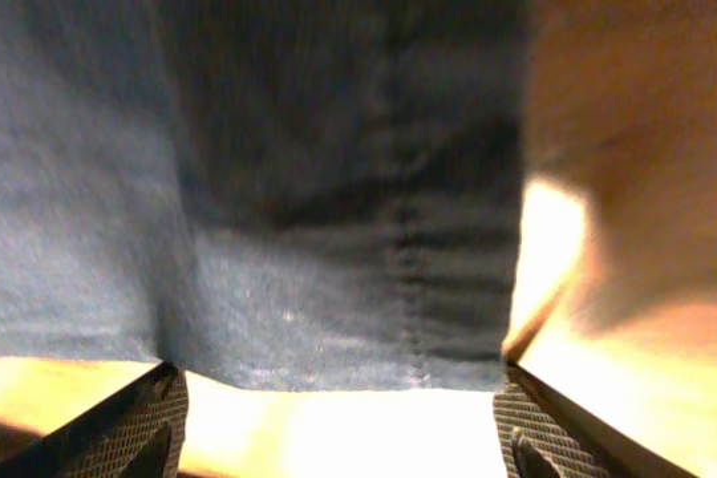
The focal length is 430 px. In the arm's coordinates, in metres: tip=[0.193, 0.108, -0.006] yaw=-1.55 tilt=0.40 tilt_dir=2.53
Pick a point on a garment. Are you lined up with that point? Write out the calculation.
Garment: at (221, 170)
Where the gripper would land: (350, 361)
Offset right in the image ≈ -0.022 m
Offset up in the image ≈ 0.050 m
Image right, in the arm's axes = (cos(yaw), sin(yaw)) = (cos(-1.55), sin(-1.55)) = (0.021, -1.000)
Image up, in the arm's axes = (-sin(yaw), cos(yaw)) = (1.000, 0.021)
Move = offset right × image right + offset up × image up = -0.022 × (0.021, -1.000) + 0.050 × (1.000, 0.021) = (0.050, 0.023) m
Goal = tip + move = (0.193, 0.108) + (0.050, 0.023) = (0.243, 0.131) m
Distance to move = √(0.050² + 0.023²) = 0.055 m
Lined up (within 0.02 m)? 0.055 ≥ 0.02, so no
